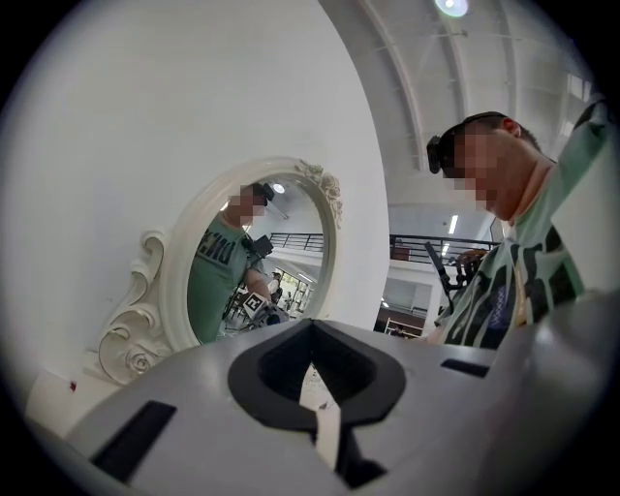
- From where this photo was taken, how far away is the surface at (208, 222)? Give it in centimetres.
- around 23.3 cm
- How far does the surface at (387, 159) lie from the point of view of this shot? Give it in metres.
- around 4.756 m
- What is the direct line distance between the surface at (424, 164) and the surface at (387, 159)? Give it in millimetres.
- around 1402 mm
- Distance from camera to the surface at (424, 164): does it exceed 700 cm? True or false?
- false
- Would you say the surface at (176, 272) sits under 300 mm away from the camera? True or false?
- true
